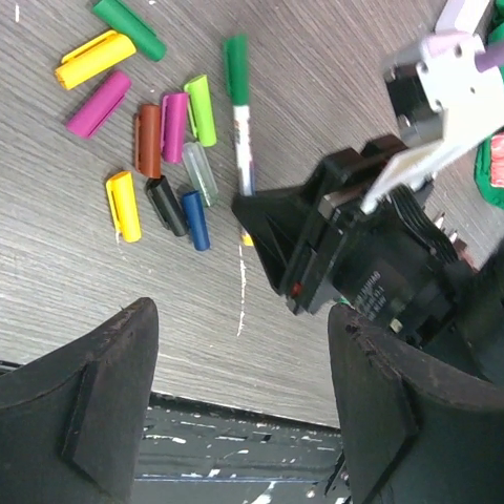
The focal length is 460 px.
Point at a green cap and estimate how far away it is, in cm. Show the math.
Location: (234, 44)
Edges: (235, 36), (238, 105)
Apparent size = √((238 − 235)² + (105 − 36)²) = 69 px
Real size ≈ 4.0 cm
Depth = focal length × real size / apparent size = 460 × 4.0 / 69 = 26.7 cm
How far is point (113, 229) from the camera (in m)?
0.275
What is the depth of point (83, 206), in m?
0.259
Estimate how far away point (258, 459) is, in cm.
45.3
